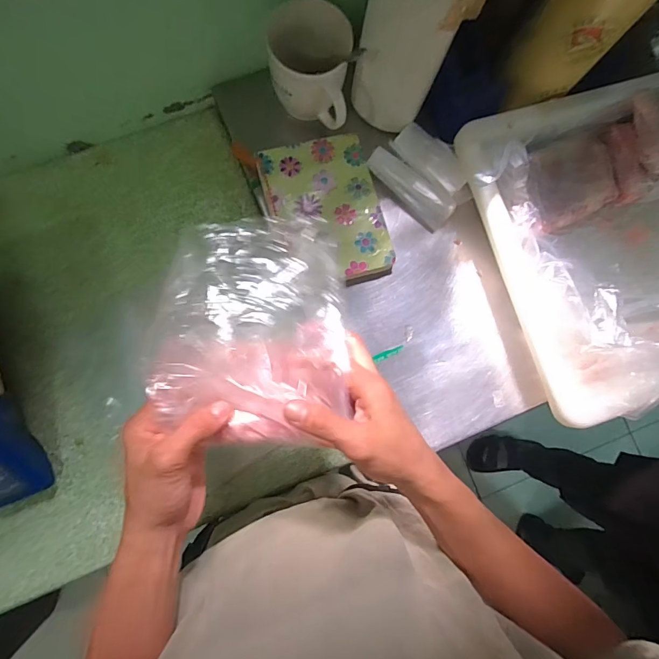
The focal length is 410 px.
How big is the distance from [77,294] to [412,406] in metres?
0.504

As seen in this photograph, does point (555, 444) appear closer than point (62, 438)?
No

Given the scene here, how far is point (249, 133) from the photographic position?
70.8 cm

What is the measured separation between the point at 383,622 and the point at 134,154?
2.195 feet

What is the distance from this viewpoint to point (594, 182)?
1.948 feet

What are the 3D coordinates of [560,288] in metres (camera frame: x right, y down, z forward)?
(0.290, -0.052, 0.515)

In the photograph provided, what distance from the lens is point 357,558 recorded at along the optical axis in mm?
349

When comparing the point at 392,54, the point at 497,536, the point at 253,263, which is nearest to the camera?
the point at 497,536

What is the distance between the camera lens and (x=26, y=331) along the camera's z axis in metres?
0.578

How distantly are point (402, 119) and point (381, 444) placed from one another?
0.456 m

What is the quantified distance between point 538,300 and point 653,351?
0.510 feet

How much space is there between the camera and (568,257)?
0.537 metres

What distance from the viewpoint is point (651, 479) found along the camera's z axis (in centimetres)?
75.3

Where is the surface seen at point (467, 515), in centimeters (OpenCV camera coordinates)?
(11.4, 15.4, 33.9)

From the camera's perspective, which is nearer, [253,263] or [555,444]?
[253,263]

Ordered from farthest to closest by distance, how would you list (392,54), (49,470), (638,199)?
1. (638,199)
2. (49,470)
3. (392,54)

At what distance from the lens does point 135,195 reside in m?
0.616

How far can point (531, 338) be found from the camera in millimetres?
530

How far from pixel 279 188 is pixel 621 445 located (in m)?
1.607

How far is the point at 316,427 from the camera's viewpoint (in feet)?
1.026

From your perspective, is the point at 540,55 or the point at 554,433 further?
the point at 554,433

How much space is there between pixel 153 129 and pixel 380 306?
1.443 ft

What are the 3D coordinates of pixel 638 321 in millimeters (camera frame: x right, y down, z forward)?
(441, -11, 586)
